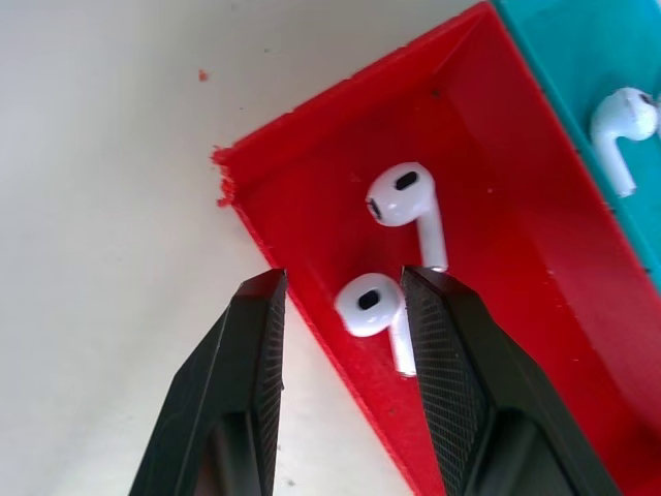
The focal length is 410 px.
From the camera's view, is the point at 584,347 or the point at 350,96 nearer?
the point at 350,96

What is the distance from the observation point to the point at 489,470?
61mm

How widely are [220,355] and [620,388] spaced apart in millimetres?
130

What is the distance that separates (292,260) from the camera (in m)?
0.12

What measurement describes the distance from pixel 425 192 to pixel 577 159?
3.5 centimetres

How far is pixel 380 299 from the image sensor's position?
10.8 cm

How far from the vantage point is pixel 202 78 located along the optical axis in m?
0.12

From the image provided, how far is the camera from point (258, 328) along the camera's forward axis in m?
0.07

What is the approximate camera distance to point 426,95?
4.75 inches

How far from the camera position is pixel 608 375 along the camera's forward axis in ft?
0.42

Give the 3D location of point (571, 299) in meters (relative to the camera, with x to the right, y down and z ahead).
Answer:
(0.076, 0.016, 0.125)

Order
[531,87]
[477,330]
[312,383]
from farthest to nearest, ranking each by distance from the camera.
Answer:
[312,383] → [531,87] → [477,330]

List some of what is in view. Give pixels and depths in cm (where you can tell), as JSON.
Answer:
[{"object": "earbud", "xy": [371, 306], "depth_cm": 10.7}, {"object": "red tray", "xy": [496, 197]}]

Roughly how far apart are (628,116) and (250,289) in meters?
0.12

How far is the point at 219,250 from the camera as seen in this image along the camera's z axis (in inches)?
4.78

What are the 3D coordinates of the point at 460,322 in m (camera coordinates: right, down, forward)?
(0.023, 0.013, 0.069)

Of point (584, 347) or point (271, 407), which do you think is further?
point (584, 347)

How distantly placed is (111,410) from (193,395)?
0.258 feet
